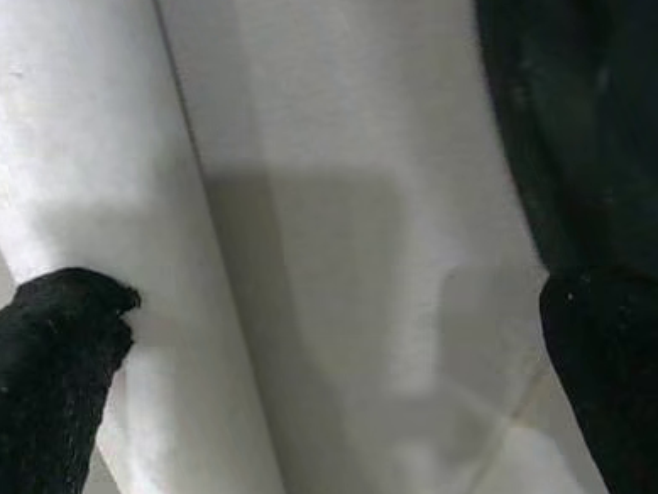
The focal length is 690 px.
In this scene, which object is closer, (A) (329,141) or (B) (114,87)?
(B) (114,87)

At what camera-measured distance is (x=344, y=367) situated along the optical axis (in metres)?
0.157

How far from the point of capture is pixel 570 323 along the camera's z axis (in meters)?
0.093

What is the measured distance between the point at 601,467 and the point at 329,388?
8.1cm

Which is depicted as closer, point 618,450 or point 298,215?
point 618,450

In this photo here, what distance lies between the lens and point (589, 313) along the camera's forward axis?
3.52 inches

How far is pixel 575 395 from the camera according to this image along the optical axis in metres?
0.093

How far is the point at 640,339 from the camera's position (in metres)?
0.080

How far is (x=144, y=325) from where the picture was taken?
0.349 feet

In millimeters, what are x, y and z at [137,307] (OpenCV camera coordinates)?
(-29, 9, 104)

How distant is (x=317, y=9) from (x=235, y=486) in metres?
0.090

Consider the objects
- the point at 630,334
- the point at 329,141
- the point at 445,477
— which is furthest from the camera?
the point at 445,477

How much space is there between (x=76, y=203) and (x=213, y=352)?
0.123 ft

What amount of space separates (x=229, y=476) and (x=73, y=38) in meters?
0.085

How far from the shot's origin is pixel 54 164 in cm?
9.3

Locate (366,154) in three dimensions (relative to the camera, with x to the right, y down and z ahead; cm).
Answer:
(0.7, -1.7, 12.8)

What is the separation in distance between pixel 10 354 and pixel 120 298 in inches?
1.08

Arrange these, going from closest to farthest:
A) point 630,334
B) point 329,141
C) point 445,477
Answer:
point 630,334 < point 329,141 < point 445,477

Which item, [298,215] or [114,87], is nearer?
[114,87]

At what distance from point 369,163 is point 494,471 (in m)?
0.097

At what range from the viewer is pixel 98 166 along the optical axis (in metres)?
0.095

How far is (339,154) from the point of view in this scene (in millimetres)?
127

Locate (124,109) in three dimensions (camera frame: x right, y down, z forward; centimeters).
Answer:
(-2.9, -1.9, 9.6)
